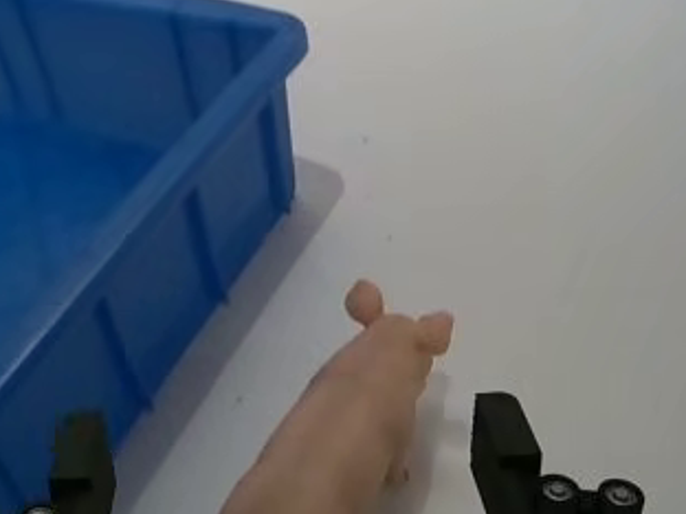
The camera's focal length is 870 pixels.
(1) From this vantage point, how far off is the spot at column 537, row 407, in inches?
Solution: 10.3 in
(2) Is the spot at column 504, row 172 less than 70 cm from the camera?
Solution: yep
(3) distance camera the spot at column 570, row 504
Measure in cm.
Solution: 15.5 cm
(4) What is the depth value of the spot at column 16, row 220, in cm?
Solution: 32.6 cm
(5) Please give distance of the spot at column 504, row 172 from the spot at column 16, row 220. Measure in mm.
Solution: 188 mm
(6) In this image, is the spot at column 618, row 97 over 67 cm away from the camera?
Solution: nope
